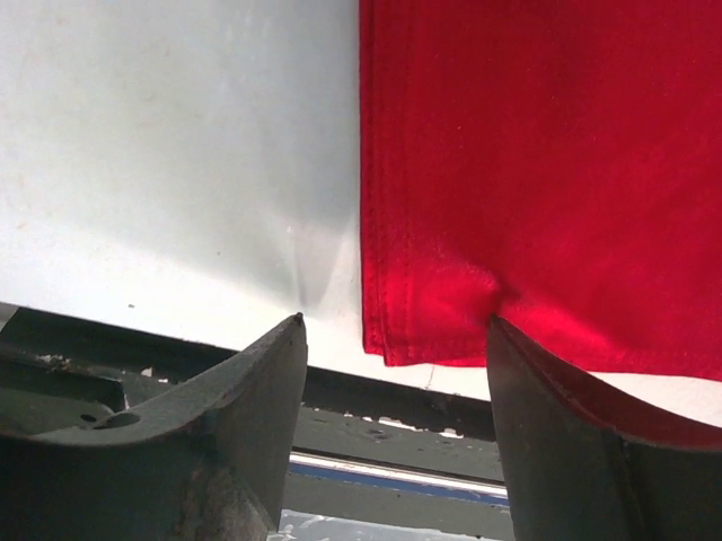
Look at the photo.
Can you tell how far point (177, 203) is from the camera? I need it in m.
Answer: 0.130 meters.
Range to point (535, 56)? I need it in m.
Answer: 0.094 meters.
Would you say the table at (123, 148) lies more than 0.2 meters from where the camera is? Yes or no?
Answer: No.
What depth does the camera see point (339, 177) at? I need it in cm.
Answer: 12.0 centimeters.
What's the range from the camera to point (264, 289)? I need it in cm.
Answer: 15.2 centimeters.
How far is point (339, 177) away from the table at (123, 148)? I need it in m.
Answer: 0.051 meters.
